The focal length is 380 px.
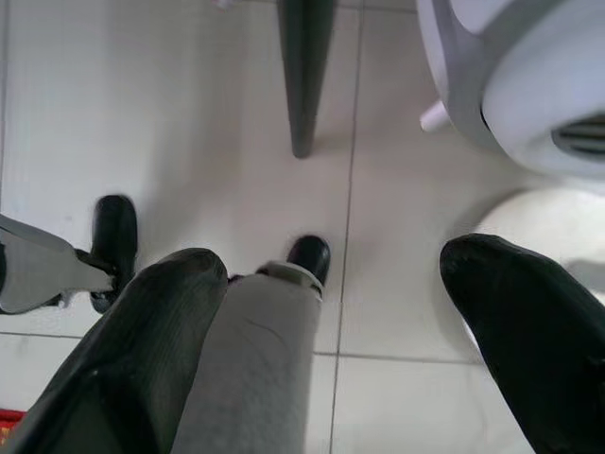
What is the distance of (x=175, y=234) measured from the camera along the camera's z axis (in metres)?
0.61

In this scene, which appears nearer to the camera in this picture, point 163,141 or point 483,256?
point 483,256

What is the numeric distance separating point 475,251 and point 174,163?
590 mm

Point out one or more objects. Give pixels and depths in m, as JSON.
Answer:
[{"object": "tiled floor", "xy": [190, 113], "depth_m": 0.616}]

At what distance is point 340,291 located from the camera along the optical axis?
0.62m

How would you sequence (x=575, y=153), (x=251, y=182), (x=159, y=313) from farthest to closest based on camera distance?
(x=251, y=182) → (x=575, y=153) → (x=159, y=313)

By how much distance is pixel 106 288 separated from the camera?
536mm

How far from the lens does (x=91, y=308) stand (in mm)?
618

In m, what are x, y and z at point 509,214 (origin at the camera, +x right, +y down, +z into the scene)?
(0.326, -0.009, 0.594)

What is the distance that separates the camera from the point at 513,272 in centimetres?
7.6

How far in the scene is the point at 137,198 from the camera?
61.5 centimetres

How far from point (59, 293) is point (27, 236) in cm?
7.9

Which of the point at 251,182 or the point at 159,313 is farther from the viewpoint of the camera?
the point at 251,182

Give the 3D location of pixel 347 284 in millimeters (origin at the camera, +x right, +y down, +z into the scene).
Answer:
(74, 103, 617)

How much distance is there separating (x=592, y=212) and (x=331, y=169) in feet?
1.35

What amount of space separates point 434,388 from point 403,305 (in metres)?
0.15

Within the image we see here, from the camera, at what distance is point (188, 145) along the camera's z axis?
24.24 inches

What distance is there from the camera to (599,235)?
0.59 metres
